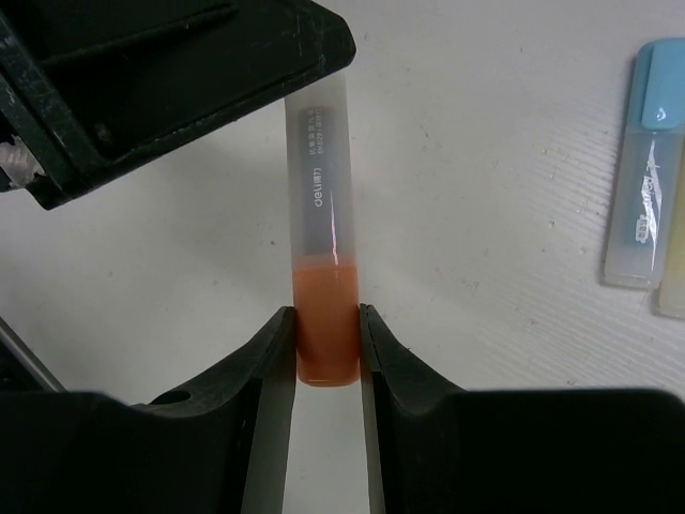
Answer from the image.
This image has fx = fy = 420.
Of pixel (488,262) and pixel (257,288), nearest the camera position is pixel (488,262).
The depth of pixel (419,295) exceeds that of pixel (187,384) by 16 cm.
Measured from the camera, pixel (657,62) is 19 cm away.
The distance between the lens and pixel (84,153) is 8 cm.
